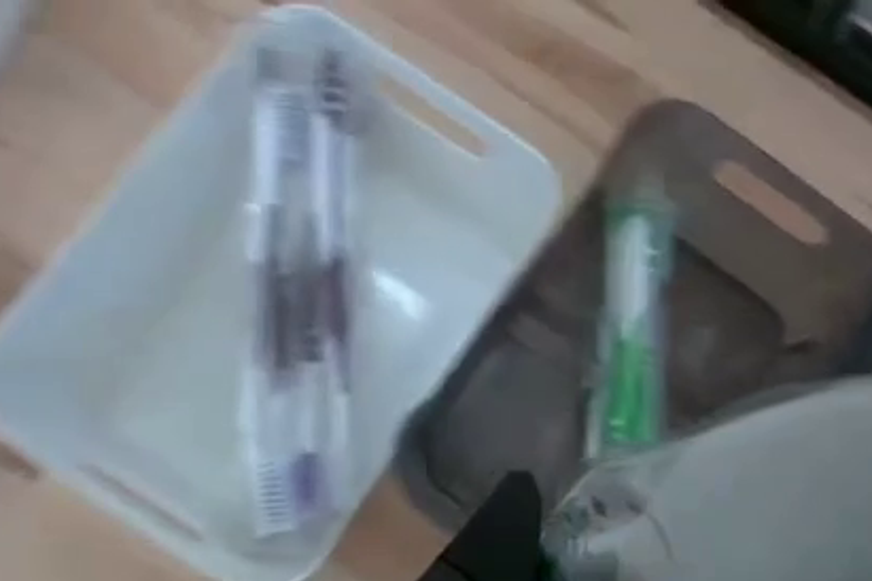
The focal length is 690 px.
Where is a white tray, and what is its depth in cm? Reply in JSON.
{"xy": [109, 357], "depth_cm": 30.6}
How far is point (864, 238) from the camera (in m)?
0.287
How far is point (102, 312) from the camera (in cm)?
28.3
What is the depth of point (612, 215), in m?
0.342
